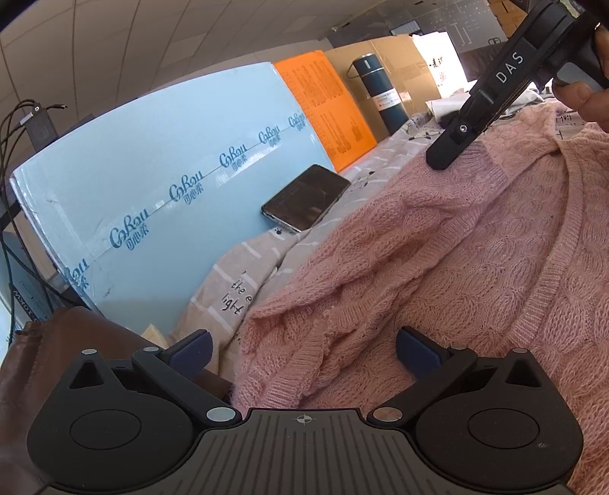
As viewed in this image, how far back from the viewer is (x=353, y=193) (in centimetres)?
37.8

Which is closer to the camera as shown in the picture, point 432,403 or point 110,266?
point 432,403

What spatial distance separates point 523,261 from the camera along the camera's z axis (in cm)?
12.3

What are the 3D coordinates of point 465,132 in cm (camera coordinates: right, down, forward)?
(8.1, -6.5, 11.6)

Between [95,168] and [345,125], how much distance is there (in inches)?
20.65

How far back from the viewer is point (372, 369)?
12.7cm

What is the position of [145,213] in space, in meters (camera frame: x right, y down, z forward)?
(-0.168, -0.051, 0.263)

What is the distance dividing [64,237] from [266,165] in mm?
286

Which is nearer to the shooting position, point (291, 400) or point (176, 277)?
point (291, 400)

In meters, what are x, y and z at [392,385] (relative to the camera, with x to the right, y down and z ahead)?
(0.039, 0.055, 0.114)

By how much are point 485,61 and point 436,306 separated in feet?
6.943

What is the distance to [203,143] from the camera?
32.0 centimetres

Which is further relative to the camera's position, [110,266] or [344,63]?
[344,63]

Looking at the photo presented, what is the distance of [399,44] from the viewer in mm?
650

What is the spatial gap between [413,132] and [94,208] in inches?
23.41

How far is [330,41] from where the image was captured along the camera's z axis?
16.266ft

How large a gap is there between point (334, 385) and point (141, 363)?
0.090 meters

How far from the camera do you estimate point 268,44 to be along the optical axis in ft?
13.094

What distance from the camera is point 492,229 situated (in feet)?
0.503

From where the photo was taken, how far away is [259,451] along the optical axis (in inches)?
1.90

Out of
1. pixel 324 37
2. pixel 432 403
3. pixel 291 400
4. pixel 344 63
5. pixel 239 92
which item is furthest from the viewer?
pixel 324 37

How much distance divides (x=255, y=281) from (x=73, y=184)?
0.214 metres

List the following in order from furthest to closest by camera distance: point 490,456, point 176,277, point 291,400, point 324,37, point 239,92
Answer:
point 324,37 → point 239,92 → point 176,277 → point 291,400 → point 490,456
